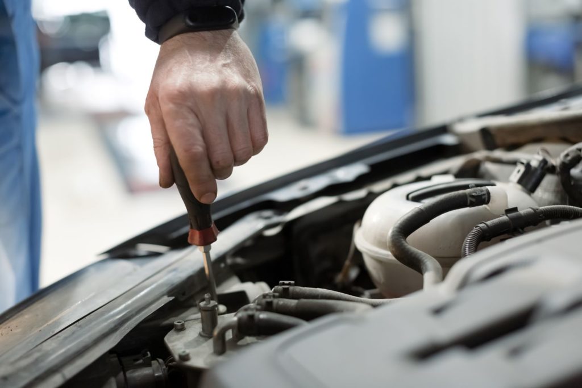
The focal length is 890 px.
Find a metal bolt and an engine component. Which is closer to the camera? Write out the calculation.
Metal bolt: pixel (208, 316), depth ≈ 73.6 cm
Engine component: pixel (429, 234), depth ≈ 81.9 cm
Depths: 73.6 < 81.9
Closer to the camera: metal bolt
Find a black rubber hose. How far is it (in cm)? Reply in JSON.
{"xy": [321, 295], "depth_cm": 74.3}
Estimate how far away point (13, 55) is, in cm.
116.8
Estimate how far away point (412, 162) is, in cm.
115.4
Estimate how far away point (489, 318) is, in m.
0.588
